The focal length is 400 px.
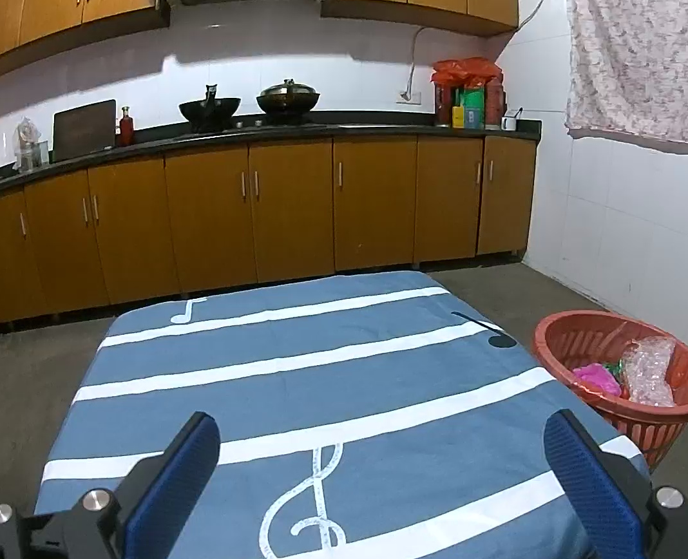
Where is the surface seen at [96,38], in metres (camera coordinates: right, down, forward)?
(-1.417, -1.367, 1.588)

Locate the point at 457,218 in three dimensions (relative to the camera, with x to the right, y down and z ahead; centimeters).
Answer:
(59.2, -32.7, 201.0)

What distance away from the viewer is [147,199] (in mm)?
1583

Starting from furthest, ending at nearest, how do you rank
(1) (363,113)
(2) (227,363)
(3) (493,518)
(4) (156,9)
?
(1) (363,113) > (4) (156,9) > (2) (227,363) > (3) (493,518)

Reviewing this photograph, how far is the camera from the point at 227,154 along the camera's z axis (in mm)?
1619

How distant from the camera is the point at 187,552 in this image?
8.56 inches

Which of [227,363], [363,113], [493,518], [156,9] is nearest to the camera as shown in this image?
[493,518]

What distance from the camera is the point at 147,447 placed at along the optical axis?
316 millimetres

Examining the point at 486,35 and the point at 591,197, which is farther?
the point at 486,35

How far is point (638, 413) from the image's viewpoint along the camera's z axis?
0.311 metres

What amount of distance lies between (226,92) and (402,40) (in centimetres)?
110.0

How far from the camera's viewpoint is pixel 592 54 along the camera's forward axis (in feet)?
4.568

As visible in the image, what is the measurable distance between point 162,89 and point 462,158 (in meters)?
1.689

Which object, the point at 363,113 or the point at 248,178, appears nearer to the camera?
the point at 248,178

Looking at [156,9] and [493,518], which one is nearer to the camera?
[493,518]

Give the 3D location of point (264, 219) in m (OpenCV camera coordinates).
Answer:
(-0.362, -0.272, 1.764)

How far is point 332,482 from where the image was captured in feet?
0.936

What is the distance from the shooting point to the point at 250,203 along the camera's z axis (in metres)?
1.721

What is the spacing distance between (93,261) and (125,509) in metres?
1.907

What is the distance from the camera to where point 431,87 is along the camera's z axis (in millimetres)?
2262

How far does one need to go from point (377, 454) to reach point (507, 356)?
216 mm

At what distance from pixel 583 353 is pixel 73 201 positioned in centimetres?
193.2

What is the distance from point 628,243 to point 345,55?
1.831m
